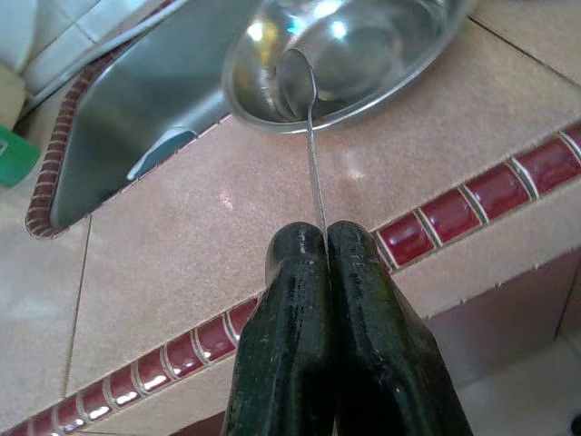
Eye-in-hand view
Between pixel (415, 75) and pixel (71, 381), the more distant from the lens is pixel (71, 381).
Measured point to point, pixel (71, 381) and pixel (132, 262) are 7.4 cm apart.
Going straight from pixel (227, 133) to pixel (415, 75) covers 13.1 cm.
